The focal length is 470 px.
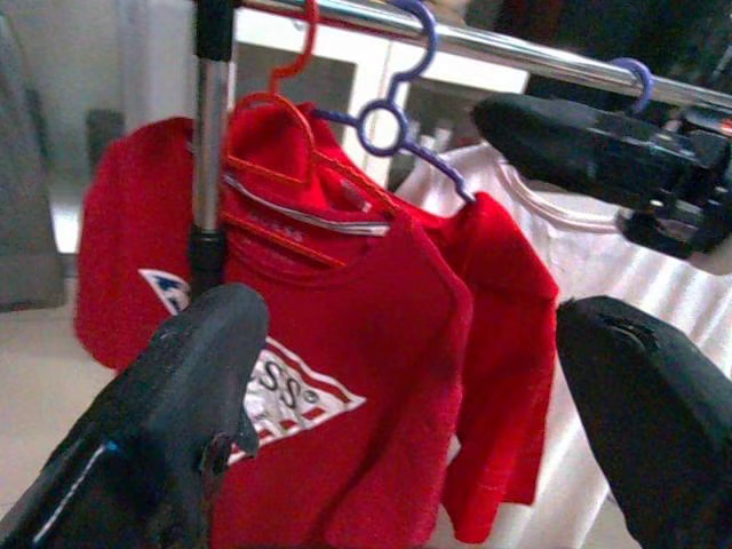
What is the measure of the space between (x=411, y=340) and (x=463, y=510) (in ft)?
0.508

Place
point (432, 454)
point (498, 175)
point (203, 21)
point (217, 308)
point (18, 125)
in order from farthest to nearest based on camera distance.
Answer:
point (18, 125) > point (498, 175) > point (432, 454) > point (203, 21) > point (217, 308)

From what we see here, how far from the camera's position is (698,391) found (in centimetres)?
6.6

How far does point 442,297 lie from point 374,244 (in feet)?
0.196

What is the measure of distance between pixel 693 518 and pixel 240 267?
338 mm

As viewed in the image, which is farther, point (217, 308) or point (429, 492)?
point (429, 492)

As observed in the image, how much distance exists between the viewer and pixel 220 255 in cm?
35.2

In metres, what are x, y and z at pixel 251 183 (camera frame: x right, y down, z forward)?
(-0.088, -0.069, 0.341)

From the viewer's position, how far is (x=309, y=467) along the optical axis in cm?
43.8

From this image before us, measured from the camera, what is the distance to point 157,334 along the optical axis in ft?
0.246

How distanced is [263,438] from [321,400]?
3.70 inches

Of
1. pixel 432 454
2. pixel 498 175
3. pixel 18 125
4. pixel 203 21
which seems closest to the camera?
pixel 203 21

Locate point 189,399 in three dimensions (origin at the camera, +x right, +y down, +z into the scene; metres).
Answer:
(-0.026, 0.017, 0.066)

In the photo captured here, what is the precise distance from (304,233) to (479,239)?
0.421ft

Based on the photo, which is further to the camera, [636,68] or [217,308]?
[636,68]

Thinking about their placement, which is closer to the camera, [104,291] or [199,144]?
[199,144]

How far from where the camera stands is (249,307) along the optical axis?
93mm

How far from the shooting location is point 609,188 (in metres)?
0.188

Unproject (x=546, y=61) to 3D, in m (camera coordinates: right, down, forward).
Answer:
(0.134, -0.165, 0.354)

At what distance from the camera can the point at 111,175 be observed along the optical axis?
0.389 metres

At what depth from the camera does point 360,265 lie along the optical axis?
0.336 meters

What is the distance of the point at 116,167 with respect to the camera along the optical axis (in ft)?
1.266

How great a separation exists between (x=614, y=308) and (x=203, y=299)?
7.7 cm
